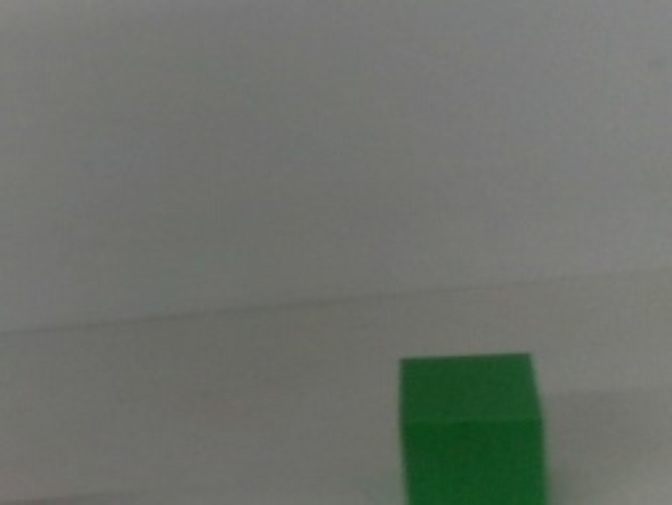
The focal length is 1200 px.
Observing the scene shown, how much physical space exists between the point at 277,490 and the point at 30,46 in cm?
25.7

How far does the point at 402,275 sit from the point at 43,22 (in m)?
0.229

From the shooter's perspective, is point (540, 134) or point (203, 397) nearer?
point (203, 397)

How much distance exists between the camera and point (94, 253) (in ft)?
2.071

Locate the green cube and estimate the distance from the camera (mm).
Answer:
(471, 447), 432 mm

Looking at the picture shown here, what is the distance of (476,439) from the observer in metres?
0.431

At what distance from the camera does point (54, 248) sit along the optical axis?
0.627 m

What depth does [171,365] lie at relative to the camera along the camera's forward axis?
1.879 ft

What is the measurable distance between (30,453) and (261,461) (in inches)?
4.06

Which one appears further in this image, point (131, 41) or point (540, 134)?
point (540, 134)

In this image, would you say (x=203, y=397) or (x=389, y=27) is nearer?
(x=203, y=397)

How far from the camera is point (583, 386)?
0.540 m

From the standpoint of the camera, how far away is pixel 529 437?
42.8 cm

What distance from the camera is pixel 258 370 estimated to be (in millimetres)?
566

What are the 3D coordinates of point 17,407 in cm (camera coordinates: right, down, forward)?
(-14.7, 7.2, 54.4)

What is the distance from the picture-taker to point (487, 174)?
63.3 cm

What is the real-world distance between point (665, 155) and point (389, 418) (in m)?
0.218

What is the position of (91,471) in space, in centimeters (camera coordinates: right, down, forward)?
(-10.2, 9.2, 49.5)
